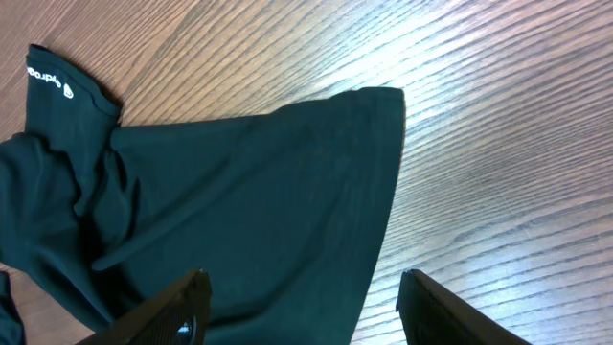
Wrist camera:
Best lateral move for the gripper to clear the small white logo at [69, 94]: right.
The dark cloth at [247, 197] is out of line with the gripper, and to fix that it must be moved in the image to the right.
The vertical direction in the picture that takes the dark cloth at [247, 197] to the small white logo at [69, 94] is up.
